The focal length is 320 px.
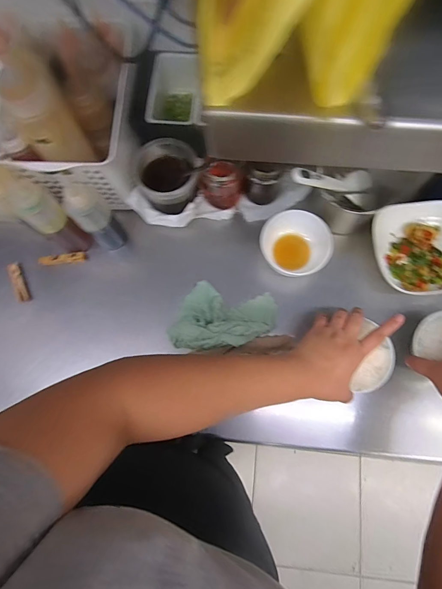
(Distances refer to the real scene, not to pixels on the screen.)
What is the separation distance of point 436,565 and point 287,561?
109.6 centimetres

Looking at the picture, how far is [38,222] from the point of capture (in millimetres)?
450

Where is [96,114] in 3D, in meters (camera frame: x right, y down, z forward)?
(-0.165, -0.240, 0.438)

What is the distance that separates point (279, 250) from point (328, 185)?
4.92 inches

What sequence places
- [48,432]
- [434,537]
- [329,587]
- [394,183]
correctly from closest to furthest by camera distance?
1. [48,432]
2. [434,537]
3. [394,183]
4. [329,587]

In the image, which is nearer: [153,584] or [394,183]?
[153,584]

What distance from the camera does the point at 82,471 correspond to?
0.218 metres

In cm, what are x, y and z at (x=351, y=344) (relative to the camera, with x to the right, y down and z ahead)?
(16.2, 6.2, 39.5)

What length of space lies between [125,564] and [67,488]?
6.2 cm

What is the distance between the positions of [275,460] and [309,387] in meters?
1.039

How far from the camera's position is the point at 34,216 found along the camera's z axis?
439mm

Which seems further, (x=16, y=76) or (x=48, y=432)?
(x=16, y=76)

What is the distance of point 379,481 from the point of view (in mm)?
1194

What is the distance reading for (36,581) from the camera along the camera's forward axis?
14.9 cm

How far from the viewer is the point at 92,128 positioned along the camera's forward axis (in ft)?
1.468

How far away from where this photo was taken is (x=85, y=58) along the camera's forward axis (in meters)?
0.432

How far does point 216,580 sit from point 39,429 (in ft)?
0.493

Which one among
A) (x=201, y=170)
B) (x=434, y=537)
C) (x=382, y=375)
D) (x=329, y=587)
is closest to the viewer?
(x=434, y=537)

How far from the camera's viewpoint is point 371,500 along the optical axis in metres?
1.185

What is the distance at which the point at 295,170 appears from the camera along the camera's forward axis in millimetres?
438

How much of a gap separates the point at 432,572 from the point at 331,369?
20.6cm

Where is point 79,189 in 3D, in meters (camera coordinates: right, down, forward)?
(-0.186, -0.138, 0.429)

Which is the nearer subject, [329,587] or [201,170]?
[201,170]
